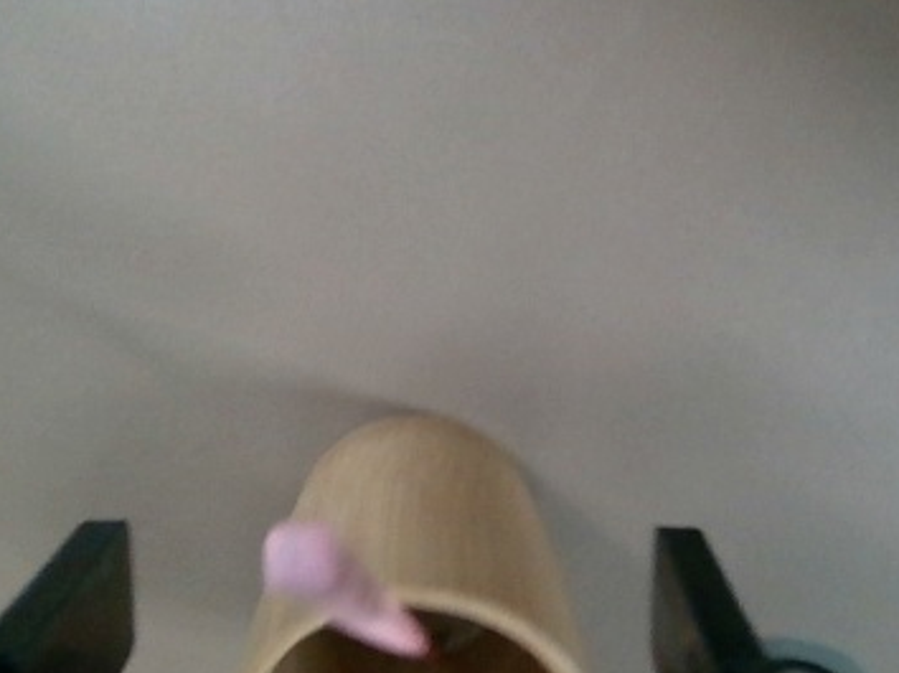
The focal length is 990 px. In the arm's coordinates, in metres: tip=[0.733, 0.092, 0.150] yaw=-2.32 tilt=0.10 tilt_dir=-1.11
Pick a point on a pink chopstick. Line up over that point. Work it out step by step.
Pink chopstick: at (339, 582)
Spot straight below the gripper: (410, 379)
Gap right in the picture ≈ -0.014 m
Gap up in the picture ≈ -0.017 m
Picture right, in the arm's axes = (cos(yaw), sin(yaw)) = (cos(-2.32), sin(-2.32)) = (-0.681, -0.732)
Picture up, in the arm's axes = (-sin(yaw), cos(yaw)) = (0.732, -0.681)
Move = gap right × picture right + gap up × picture up = -0.014 × (-0.681, -0.732) + (-0.017) × (0.732, -0.681) = (-0.003, 0.022) m
Target = tip + move = (0.733, 0.092) + (-0.003, 0.022) = (0.730, 0.114) m
Length of the move = √((-0.003)² + 0.022²) = 0.022 m
Lined up before moving (within 0.02 m)? 0.022 ≥ 0.02, so no
